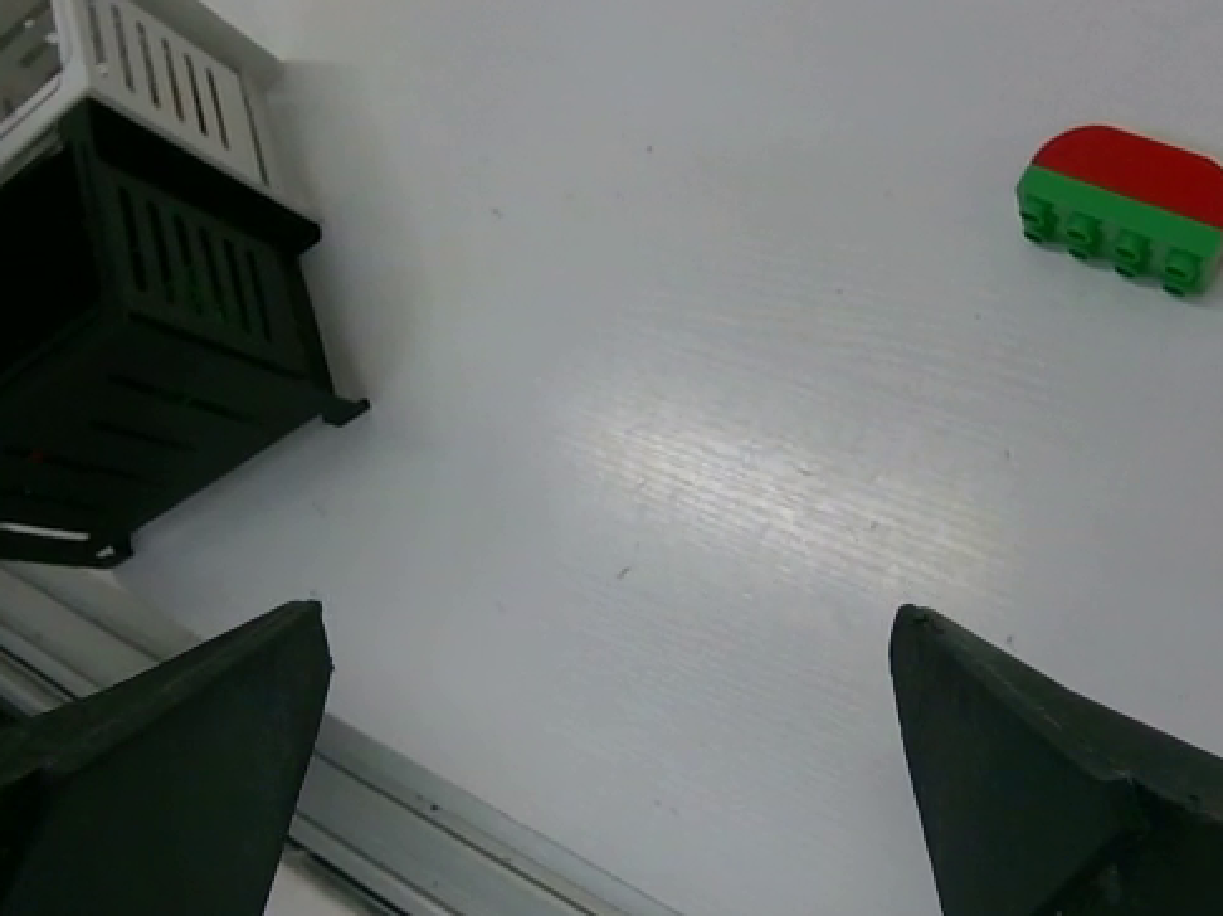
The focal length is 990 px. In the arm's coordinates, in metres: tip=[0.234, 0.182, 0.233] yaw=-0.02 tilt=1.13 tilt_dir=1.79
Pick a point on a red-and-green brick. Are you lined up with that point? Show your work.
Red-and-green brick: pixel (1138, 205)
Spot straight below the gripper: (913, 673)
Gap right in the picture ~ 0.082 m
Gap up in the picture ~ 0.140 m
Picture right, in the arm's axes = (cos(yaw), sin(yaw)) = (cos(-0.02), sin(-0.02)) = (1.000, -0.020)
Picture up, in the arm's axes = (-sin(yaw), cos(yaw)) = (0.020, 1.000)
Move = gap right * picture right + gap up * picture up = 0.082 * (1.000, -0.020) + 0.140 * (0.020, 1.000) = (0.085, 0.138) m
New position = tip + move = (0.234, 0.182) + (0.085, 0.138) = (0.319, 0.320) m
Distance to move = sqrt(0.085**2 + 0.138**2) = 0.162 m
Lined up (within 0.02 m)? 0.162 >= 0.02, so no
